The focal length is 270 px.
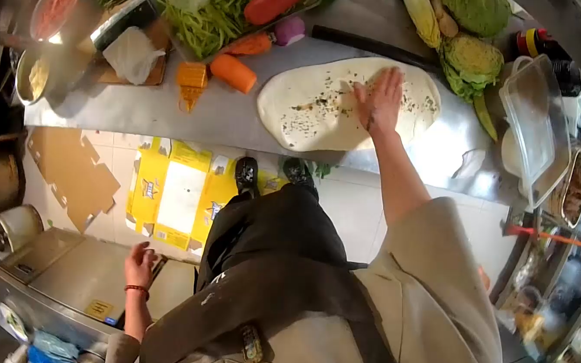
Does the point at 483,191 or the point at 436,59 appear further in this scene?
the point at 483,191

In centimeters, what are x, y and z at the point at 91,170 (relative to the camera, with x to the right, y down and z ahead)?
(-131.2, -9.0, 139.9)

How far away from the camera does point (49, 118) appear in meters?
0.513

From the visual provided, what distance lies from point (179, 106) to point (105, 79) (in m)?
0.212

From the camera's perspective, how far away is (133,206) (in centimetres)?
148.8

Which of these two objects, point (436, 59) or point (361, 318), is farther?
point (436, 59)

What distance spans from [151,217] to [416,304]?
5.371 feet

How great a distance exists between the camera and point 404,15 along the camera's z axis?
514mm

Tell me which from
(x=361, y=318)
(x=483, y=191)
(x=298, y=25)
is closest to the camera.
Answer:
(x=361, y=318)

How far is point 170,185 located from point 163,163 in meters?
0.133

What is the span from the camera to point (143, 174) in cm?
142.7

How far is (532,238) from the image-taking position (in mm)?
1672

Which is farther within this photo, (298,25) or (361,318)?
(298,25)

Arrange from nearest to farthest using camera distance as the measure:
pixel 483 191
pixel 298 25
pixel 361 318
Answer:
1. pixel 361 318
2. pixel 298 25
3. pixel 483 191

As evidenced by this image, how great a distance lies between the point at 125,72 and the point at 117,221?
144.3 cm

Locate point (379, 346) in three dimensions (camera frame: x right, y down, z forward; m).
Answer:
(0.071, 0.127, 0.171)

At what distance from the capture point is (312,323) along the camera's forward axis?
0.191 meters

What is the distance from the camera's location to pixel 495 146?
0.622m

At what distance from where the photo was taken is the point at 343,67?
52.8 cm

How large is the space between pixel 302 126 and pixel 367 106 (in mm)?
142

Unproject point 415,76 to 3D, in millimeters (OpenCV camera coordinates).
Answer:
(288, -246, 538)

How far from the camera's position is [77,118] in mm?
525

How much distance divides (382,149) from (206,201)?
48.02 inches
